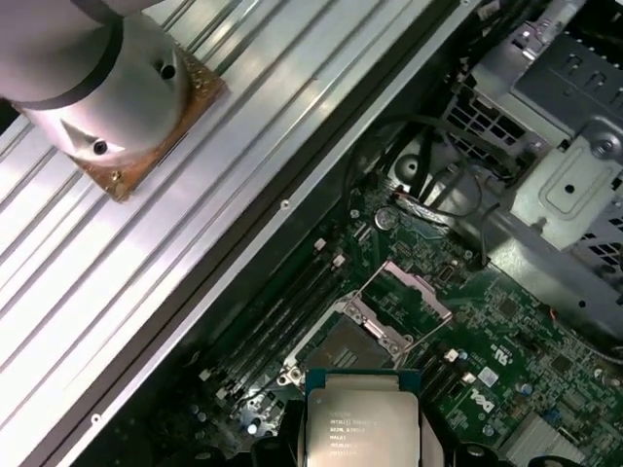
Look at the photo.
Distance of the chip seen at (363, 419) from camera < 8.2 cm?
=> no
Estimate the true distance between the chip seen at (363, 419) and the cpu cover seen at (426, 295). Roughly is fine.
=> Somewhere around 19 cm.
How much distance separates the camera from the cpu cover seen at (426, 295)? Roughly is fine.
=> 32 cm, roughly.
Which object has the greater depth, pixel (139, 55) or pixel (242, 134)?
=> Pixel (242, 134), it's more distant.
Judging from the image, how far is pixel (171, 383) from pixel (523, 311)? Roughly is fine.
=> 29 cm
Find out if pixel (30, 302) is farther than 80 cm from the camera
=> no
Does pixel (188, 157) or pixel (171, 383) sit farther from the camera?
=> Pixel (188, 157) is further.
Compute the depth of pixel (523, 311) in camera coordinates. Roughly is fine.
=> Around 31 cm.
